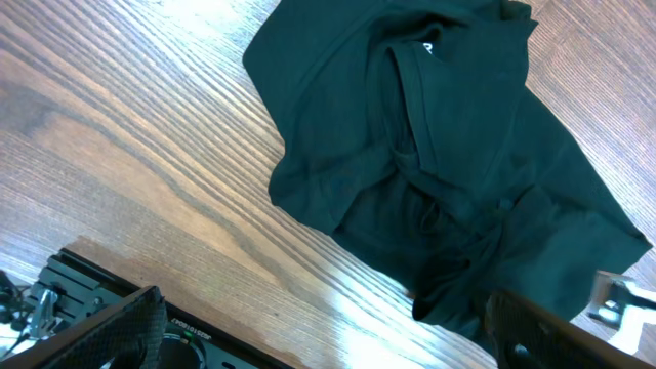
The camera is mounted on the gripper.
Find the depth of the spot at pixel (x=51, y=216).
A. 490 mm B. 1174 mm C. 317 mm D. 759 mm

C. 317 mm

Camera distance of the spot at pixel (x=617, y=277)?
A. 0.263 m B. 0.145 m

A. 0.263 m

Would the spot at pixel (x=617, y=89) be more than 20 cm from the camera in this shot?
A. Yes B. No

A. Yes

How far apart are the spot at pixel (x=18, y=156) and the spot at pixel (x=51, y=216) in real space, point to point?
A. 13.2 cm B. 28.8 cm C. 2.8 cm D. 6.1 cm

D. 6.1 cm

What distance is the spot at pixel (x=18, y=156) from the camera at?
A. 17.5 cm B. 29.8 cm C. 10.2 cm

B. 29.8 cm

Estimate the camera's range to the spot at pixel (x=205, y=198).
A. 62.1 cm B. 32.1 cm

B. 32.1 cm

